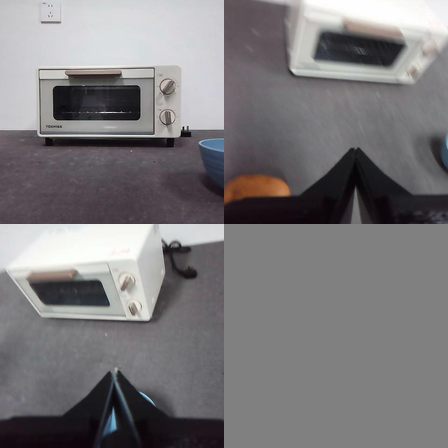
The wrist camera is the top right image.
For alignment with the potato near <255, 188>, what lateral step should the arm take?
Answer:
Left 14.6 cm.
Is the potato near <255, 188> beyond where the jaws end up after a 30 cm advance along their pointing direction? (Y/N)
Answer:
N.
